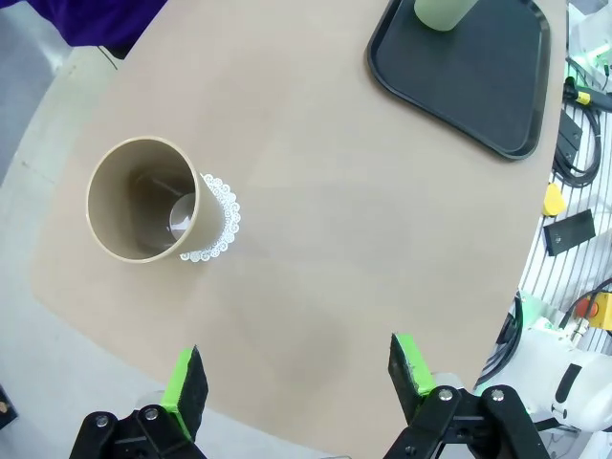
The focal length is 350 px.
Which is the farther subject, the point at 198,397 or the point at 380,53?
the point at 380,53

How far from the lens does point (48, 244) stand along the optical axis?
35.0 cm

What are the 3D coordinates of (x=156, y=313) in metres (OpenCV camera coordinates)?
(-0.159, 0.084, 0.355)

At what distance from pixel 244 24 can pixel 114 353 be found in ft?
1.410

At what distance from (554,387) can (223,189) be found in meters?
0.519

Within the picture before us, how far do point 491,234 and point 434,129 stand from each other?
0.147 meters

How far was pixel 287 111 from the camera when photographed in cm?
37.5

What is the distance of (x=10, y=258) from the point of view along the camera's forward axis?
1157mm

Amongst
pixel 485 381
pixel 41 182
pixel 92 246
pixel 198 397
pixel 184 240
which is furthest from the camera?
pixel 41 182

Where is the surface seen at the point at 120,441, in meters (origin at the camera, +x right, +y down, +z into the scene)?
(-0.052, 0.059, 0.078)

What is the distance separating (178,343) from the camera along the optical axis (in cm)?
35.5

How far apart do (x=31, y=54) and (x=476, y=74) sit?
1974 millimetres

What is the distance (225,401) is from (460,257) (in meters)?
0.319

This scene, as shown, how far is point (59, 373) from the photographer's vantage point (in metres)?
1.147

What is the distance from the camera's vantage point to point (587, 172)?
0.547 meters

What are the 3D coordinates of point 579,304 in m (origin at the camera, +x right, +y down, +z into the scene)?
(0.530, 0.127, 0.496)

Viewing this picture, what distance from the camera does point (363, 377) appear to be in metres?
0.367

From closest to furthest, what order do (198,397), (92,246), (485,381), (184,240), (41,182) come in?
(198,397) → (184,240) → (92,246) → (485,381) → (41,182)

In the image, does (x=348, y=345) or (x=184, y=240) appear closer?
(x=184, y=240)

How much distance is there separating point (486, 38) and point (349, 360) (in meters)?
0.477

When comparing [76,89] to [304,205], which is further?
[76,89]

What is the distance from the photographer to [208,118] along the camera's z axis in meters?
0.369

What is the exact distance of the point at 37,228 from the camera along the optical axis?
1.176 meters
